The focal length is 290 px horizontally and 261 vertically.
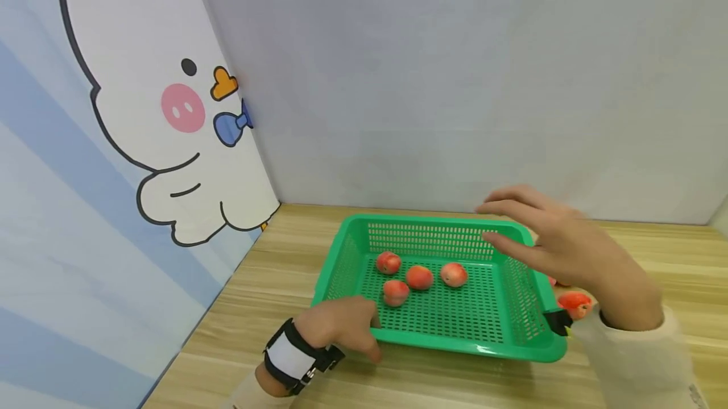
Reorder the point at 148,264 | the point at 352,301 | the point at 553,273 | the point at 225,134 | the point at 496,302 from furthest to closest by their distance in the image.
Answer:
the point at 225,134 → the point at 496,302 → the point at 148,264 → the point at 352,301 → the point at 553,273

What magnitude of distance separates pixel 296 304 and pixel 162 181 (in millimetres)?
331

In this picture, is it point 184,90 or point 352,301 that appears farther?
point 184,90

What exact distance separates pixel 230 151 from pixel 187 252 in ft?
0.780

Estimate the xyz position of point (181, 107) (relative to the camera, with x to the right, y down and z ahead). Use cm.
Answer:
(-31.5, -18.3, 48.5)

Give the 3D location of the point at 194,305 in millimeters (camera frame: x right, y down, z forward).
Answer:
(-324, 206, 538)

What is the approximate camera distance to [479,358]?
451mm

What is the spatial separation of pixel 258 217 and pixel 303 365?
1.499 ft

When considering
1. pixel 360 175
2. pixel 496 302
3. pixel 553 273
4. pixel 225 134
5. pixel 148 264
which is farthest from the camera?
pixel 360 175

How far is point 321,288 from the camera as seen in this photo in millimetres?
467

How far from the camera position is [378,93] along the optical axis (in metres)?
0.586

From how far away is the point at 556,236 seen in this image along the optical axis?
265 millimetres

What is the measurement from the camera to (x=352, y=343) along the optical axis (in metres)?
0.365

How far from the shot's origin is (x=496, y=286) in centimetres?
54.9

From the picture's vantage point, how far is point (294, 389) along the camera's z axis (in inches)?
14.21

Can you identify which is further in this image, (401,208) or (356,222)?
(401,208)

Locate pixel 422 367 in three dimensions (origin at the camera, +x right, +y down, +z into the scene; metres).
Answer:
(0.083, 0.279, 0.450)

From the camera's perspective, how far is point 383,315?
522 millimetres

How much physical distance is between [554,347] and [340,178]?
0.563 metres

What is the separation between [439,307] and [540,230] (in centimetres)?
30.7

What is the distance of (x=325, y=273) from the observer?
0.488m

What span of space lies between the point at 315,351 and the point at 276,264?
324 millimetres

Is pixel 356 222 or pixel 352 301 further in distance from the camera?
pixel 356 222
